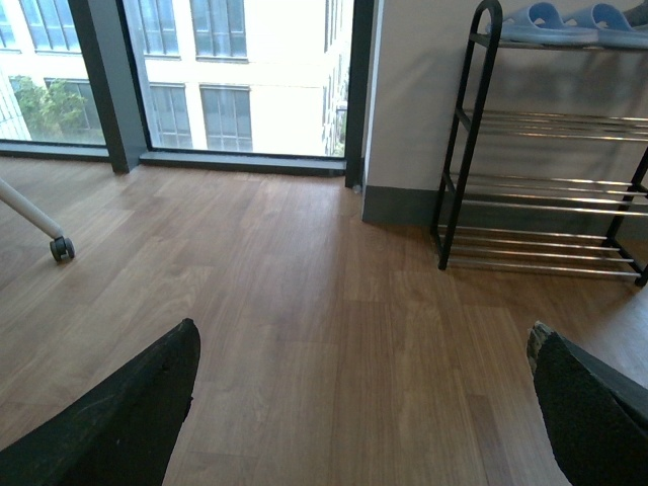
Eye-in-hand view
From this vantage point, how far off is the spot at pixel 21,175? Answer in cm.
~143.4cm
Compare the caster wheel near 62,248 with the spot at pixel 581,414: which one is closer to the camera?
the spot at pixel 581,414
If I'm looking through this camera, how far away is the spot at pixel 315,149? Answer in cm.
~164.4cm
